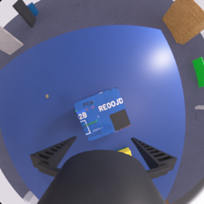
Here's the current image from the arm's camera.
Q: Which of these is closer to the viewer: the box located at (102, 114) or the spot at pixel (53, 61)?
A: Looks like the box located at (102, 114).
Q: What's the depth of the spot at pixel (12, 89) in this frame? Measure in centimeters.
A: 29 cm.
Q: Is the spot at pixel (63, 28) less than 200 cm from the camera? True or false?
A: true
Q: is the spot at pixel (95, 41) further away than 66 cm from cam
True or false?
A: false
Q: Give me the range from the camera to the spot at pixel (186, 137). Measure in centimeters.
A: I'd say 111 cm.
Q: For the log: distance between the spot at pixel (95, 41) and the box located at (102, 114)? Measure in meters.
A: ~0.27 m
